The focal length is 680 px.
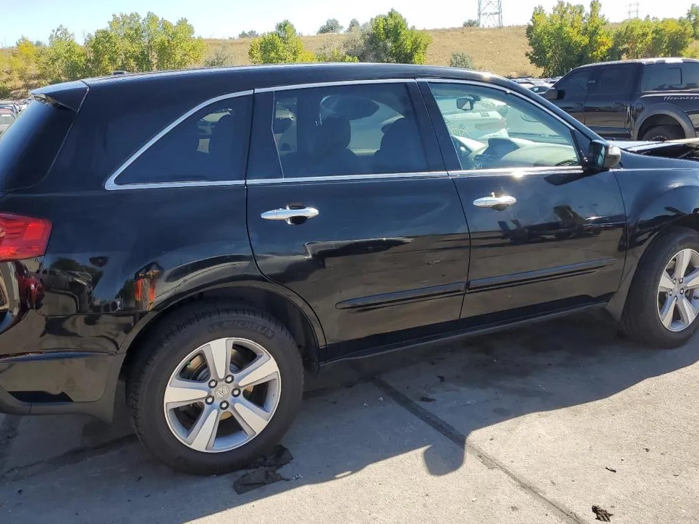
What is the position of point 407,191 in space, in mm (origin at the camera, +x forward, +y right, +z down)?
(3521, 298, -365)

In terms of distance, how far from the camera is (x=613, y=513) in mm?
2909

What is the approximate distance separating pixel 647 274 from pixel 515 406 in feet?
4.29

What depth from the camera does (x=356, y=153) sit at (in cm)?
351

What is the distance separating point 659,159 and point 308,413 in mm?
2804

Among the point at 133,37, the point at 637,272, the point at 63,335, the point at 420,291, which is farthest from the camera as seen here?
the point at 133,37

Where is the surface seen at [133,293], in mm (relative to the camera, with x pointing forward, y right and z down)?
(2901, -919, 135)

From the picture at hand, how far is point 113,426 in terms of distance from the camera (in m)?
3.77

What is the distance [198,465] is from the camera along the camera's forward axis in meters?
3.20

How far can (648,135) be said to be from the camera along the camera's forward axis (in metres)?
11.5

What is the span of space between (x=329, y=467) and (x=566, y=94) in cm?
1136

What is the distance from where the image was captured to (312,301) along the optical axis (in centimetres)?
331

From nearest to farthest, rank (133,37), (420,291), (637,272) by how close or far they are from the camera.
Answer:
(420,291)
(637,272)
(133,37)

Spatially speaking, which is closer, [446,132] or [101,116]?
[101,116]

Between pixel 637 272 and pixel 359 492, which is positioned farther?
pixel 637 272

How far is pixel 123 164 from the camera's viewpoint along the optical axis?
118 inches

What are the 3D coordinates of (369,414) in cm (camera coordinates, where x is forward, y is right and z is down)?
(381, 11, 85)

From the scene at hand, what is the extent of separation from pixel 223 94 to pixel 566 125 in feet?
7.15

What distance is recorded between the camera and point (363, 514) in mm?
2947

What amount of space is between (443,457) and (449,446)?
12 cm

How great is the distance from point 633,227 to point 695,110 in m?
7.92

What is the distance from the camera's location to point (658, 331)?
4.47m
